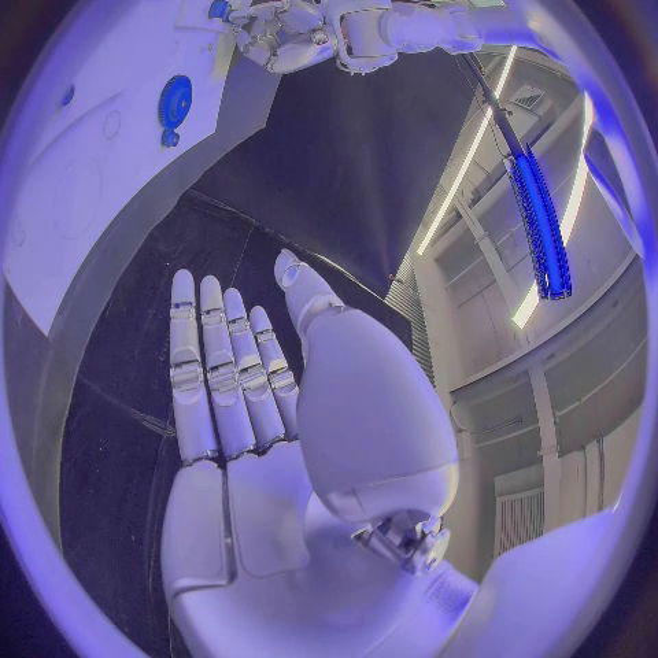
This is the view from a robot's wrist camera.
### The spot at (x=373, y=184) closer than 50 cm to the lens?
No.

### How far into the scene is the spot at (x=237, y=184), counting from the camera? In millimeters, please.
Estimated at 780 mm.

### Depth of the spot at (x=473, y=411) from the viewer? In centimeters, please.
154.1 cm, roughly.

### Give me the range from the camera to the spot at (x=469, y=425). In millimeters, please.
I'd say 1423 mm.

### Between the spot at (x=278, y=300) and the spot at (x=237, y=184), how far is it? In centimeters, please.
I'd say 54.9 cm.

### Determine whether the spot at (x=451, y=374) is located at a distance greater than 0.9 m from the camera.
Yes.

